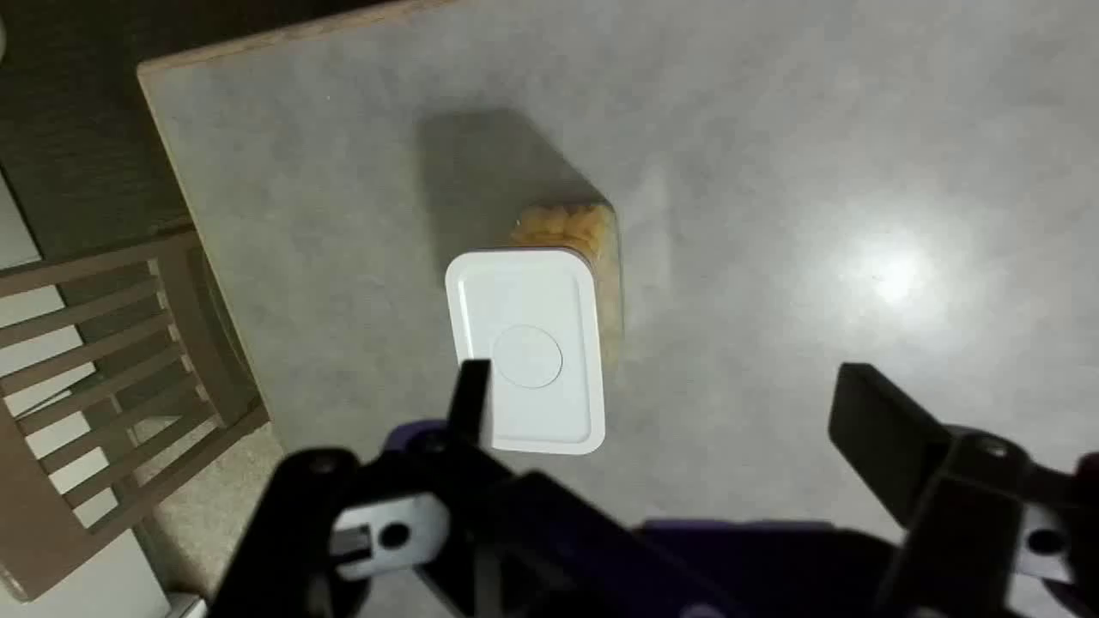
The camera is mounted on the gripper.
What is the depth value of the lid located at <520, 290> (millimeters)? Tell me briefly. The lid located at <520, 290> is at a depth of 430 mm.
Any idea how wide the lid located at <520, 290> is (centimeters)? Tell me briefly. A grasp on the lid located at <520, 290> requires a jaw opening of about 10.4 cm.
